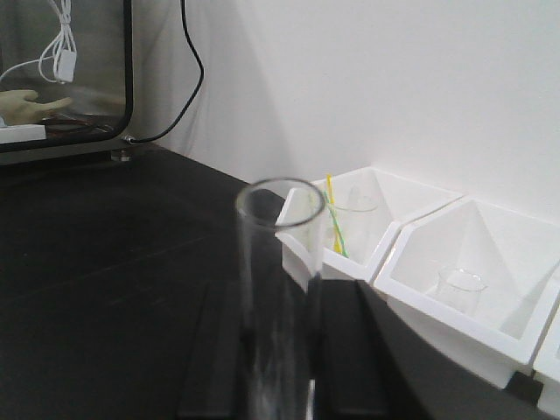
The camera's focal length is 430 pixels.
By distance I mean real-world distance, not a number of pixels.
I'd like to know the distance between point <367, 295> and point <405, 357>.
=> 2.5 cm.
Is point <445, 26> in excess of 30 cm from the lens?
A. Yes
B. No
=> A.
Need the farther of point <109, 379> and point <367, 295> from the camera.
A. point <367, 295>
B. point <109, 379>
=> B.
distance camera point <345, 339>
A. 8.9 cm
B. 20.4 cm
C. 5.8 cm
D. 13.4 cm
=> A.
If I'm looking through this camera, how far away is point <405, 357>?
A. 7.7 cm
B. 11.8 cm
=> A.
